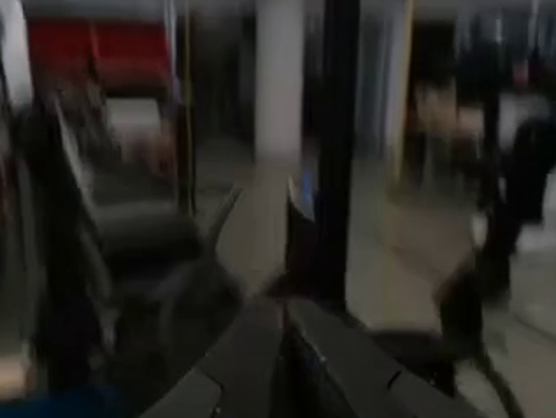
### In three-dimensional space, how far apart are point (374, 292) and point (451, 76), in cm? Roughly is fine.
About 219 cm, straight-line.

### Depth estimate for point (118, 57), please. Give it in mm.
That's 4451 mm.

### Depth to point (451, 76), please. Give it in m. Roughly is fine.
Looks like 4.76 m.

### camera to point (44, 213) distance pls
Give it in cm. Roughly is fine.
Maybe 59 cm.

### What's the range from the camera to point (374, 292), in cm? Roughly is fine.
Roughly 348 cm.

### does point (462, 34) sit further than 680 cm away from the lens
nope

